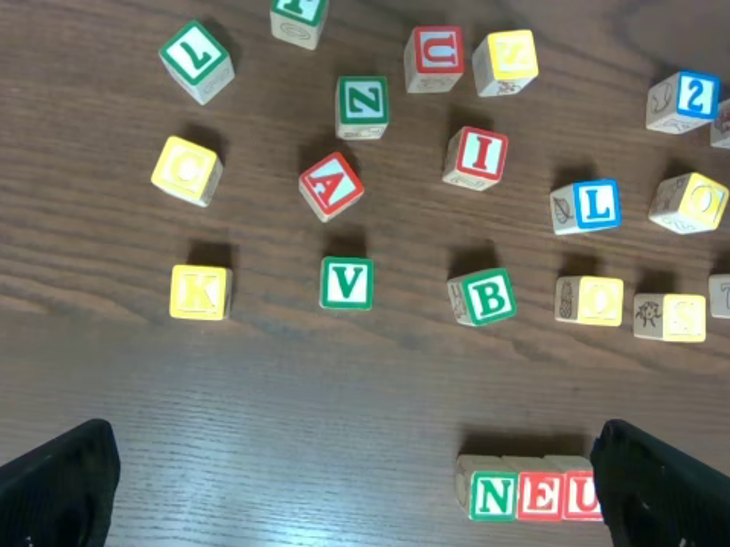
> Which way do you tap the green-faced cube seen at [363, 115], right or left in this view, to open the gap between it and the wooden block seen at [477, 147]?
left
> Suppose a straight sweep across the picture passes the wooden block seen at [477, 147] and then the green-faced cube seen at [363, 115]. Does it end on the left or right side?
left
